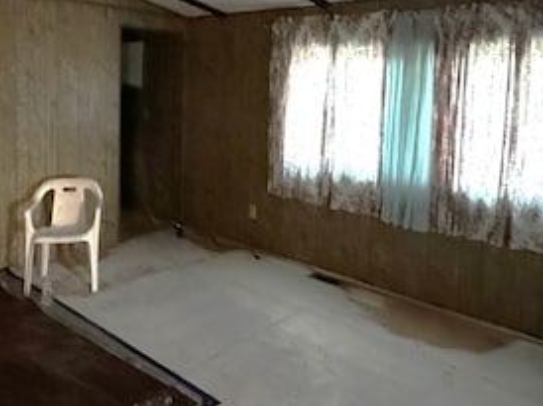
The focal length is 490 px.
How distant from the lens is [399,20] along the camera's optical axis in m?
3.28

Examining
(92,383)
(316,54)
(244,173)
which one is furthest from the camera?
(244,173)

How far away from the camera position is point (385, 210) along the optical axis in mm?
3625

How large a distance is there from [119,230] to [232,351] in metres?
2.40

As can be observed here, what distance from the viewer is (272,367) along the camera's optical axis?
2799mm

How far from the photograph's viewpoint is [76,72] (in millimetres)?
3941

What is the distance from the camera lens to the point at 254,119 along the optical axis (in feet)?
14.4

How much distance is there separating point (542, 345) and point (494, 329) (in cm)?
26

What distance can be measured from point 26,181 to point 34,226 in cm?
37

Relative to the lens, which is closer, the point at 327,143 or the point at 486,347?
the point at 486,347

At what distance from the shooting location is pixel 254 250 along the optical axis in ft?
15.2

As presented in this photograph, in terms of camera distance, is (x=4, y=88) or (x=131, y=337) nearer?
(x=131, y=337)

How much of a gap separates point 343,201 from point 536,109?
1.51 metres

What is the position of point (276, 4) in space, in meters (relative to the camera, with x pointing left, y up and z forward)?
(-0.04, 1.69, 3.87)

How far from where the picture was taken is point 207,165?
4873mm

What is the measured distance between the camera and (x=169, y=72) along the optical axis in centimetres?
505

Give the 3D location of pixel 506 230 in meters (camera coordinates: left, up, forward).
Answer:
(-1.43, -0.13, 3.13)

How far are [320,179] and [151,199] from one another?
7.58 ft

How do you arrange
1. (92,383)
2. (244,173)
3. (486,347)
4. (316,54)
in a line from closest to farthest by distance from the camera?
(92,383) < (486,347) < (316,54) < (244,173)

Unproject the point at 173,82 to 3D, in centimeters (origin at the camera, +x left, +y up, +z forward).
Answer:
(106, 133, 503)

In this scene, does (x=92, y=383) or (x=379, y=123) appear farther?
(x=379, y=123)

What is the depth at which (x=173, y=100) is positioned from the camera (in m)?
5.07

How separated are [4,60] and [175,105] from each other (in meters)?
1.84
